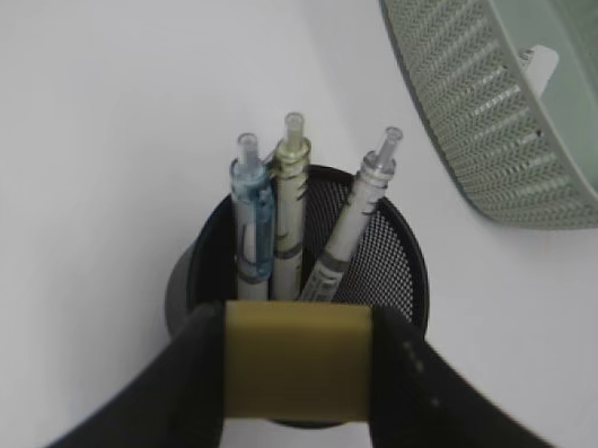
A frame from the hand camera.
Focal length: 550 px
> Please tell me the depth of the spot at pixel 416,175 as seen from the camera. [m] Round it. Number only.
0.32
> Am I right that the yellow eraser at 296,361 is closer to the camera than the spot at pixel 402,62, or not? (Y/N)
Y.
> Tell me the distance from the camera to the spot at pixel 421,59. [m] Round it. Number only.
0.30
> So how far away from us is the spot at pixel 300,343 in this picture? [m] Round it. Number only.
0.11
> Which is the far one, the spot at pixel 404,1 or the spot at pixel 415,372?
spot at pixel 404,1
